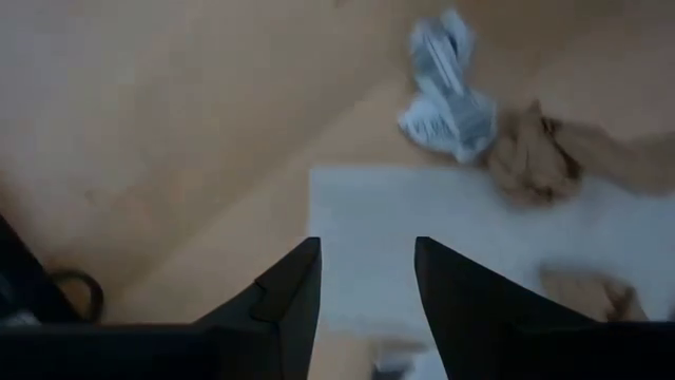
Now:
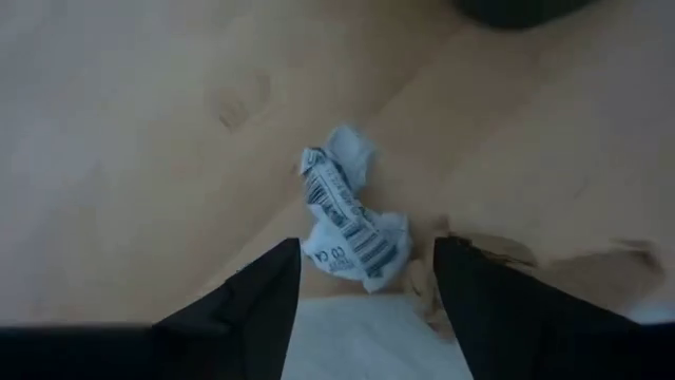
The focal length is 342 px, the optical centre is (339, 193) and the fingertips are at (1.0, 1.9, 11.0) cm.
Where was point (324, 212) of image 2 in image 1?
[433, 85]
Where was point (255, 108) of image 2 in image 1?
out of view
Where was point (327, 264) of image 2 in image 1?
[425, 136]
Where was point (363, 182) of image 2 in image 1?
[467, 63]
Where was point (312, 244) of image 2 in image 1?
[412, 116]
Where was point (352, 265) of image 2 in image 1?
[450, 136]
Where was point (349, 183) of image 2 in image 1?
[458, 61]
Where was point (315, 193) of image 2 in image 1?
[427, 67]
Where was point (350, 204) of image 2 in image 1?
[460, 79]
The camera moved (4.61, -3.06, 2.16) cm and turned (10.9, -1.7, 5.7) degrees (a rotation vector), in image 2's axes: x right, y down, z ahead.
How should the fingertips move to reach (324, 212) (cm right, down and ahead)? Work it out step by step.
Same point in image 1: (433, 85)
Lens distortion: small
With the camera's turn undone = (433, 85) rotated by (-10.9, 1.7, -5.7) degrees = (432, 144)
Shift in x = 432 − 324 = 108 px
Pixels from centre = 432 − 339 = 93 px
Depth = (focal length × move right − pixels from centre × move ahead) ÷ shift = (342 × 4.61 − 93 × 2.16) ÷ 108 = (1576.62 − 200.88) ÷ 108 = 1375.74 ÷ 108 = 12.7 cm
Right of the camera = (x − centre x) × depth ÷ focal length = (324 − 339) × 12.7 ÷ 342 = -0.6 cm
Down from the camera = (y − centre y) × depth ÷ focal length = (212 − 193) × 12.7 ÷ 342 = 0.7 cm
From the fingertips = (right, down, depth) − fingertips = (-0.6, 0.7, 12.7) − (1.0, 1.9, 11.0) = (-1.6, -1.2, 1.7) cm
Between the fingers? no
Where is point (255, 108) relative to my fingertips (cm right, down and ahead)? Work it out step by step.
Same point in image 1: out of view, so can't triangulate
Depth by eye ≈ 16.3 cm
Right of the camera = (x − centre x) × depth ÷ focal length = (255 − 339) × 16.3 ÷ 342 = -4.0 cm
Down from the camera = (y − centre y) × depth ÷ focal length = (108 − 193) × 16.3 ÷ 342 = -4.1 cm
From the fingertips = (right, down, depth) − fingertips = (-4.0, -4.1, 16.3) − (1.0, 1.9, 11.0) = (-5.0, -6.0, 5.3) cm
Between the fingers? no
